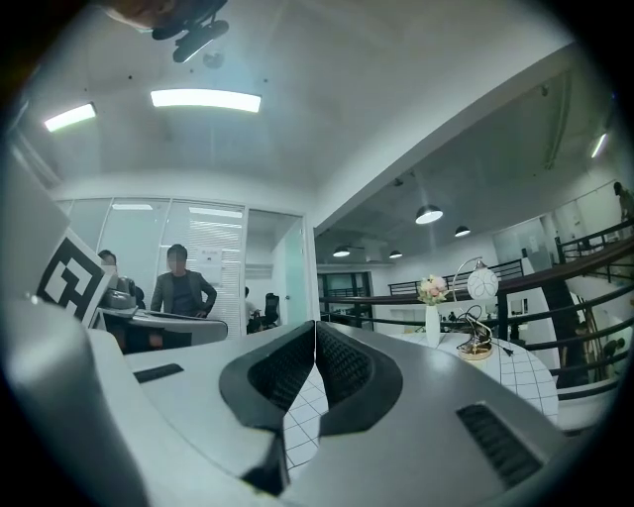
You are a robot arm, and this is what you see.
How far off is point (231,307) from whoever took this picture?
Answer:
The estimated depth of point (231,307) from the camera is 1.63 meters.
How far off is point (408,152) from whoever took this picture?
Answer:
The estimated depth of point (408,152) from the camera is 1.03 meters.
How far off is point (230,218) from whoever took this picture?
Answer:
The estimated depth of point (230,218) from the camera is 1.89 meters.
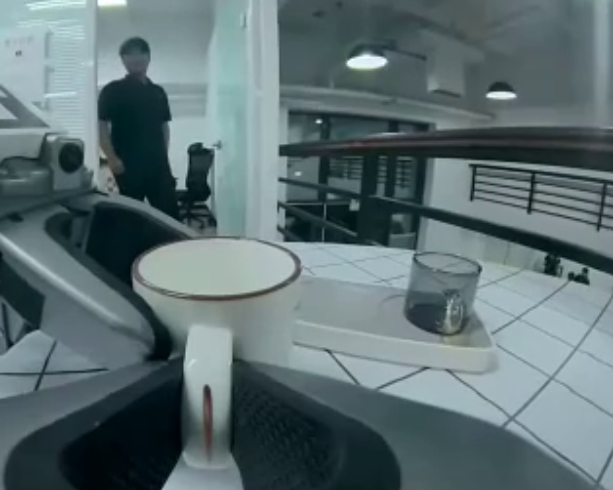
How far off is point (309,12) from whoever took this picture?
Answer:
The estimated depth of point (309,12) from the camera is 3.61 meters.
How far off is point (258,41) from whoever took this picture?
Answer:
The estimated depth of point (258,41) from the camera is 1.46 meters.
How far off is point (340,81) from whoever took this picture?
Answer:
The estimated depth of point (340,81) from the camera is 4.50 meters.
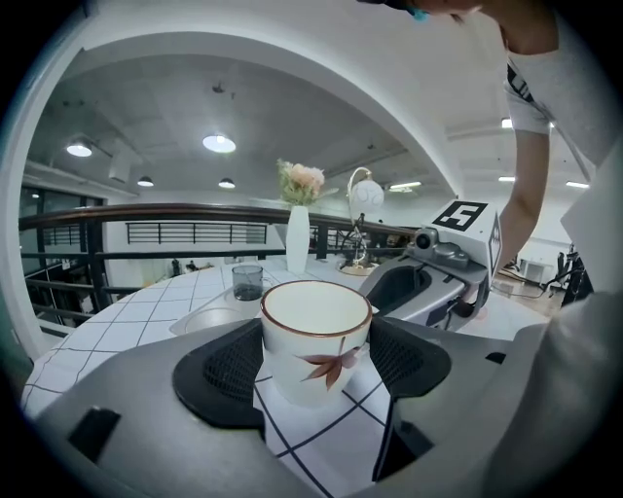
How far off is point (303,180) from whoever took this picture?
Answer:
The estimated depth of point (303,180) from the camera is 0.42 meters.
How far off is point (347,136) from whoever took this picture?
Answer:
The estimated depth of point (347,136) from the camera is 2.88 meters.
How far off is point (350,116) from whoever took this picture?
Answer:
The estimated depth of point (350,116) from the camera is 2.19 meters.
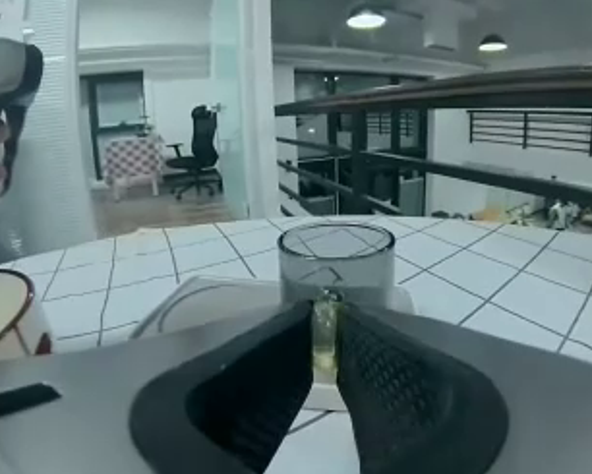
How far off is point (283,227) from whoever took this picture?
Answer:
The estimated depth of point (283,227) from the camera is 0.39 meters.
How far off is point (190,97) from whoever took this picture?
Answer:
The estimated depth of point (190,97) from the camera is 4.07 meters.
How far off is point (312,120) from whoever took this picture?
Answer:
The estimated depth of point (312,120) from the camera is 5.43 meters.
